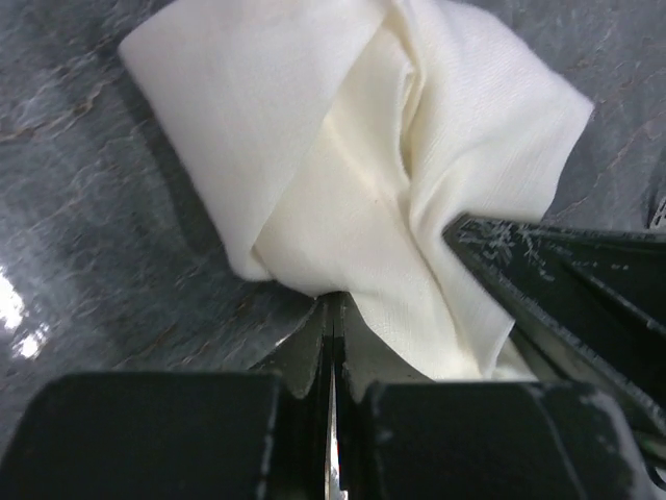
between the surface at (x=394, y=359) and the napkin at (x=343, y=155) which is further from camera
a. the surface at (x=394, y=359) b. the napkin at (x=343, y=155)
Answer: b
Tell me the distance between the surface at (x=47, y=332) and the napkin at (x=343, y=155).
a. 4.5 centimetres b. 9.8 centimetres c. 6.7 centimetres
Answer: b
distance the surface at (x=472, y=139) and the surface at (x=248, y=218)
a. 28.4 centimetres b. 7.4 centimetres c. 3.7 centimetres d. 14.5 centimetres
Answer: b
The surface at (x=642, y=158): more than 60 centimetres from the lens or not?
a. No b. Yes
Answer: a
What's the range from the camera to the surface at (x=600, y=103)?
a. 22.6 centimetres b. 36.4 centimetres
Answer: a
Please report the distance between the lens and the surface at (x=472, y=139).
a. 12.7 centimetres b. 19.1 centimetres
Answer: a
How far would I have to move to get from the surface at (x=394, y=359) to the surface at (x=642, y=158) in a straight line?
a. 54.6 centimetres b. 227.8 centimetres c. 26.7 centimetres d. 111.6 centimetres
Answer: c
